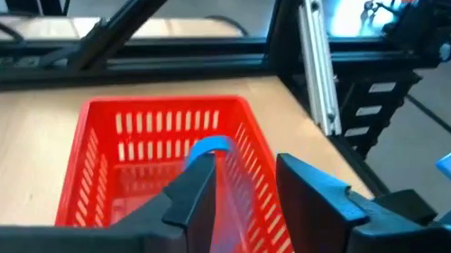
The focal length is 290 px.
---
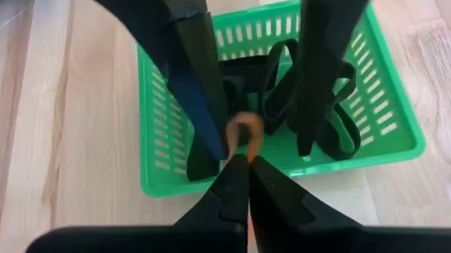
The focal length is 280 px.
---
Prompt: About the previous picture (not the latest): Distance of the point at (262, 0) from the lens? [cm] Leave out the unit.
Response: 297.1

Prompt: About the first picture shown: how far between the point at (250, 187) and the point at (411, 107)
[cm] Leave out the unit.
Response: 197.4

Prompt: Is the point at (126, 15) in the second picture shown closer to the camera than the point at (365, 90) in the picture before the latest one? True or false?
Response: true

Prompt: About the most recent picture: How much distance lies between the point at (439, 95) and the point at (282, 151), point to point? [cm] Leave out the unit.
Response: 12.2

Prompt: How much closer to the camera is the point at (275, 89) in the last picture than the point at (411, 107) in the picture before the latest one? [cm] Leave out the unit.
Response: 160.9

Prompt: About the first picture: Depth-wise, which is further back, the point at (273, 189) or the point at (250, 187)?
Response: point at (250, 187)

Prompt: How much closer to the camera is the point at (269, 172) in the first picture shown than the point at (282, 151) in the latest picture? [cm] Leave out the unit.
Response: 3.5

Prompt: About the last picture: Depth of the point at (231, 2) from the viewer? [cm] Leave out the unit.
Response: 25.8

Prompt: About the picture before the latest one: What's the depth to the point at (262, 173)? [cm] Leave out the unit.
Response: 17.8

